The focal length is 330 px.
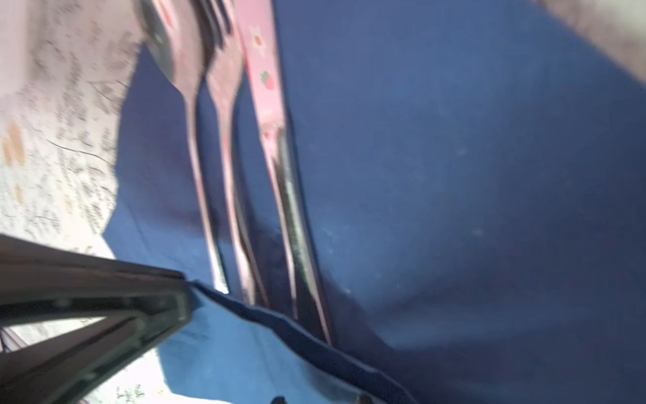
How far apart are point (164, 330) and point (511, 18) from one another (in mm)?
123

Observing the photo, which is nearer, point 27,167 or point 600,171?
point 600,171

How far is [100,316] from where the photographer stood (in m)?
0.09

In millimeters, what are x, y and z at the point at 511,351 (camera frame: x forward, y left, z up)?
(79, -46, -35)

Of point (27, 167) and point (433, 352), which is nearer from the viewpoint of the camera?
point (433, 352)

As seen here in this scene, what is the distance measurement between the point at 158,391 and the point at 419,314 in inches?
7.81

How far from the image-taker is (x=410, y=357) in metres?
0.10

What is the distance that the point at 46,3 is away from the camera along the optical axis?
0.697 ft

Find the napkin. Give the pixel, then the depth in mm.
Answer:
(492, 198), 78 mm

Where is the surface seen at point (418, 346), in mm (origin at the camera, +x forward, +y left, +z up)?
(93, -28, -40)

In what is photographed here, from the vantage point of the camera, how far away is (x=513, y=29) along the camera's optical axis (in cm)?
7.2

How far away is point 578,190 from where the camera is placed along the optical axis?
68 millimetres

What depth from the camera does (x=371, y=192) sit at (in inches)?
3.77

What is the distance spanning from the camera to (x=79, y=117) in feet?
0.70

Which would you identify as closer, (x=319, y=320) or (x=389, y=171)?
(x=389, y=171)

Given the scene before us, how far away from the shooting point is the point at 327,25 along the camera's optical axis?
0.320 ft

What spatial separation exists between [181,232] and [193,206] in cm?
1.8

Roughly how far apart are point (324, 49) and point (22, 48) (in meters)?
0.24
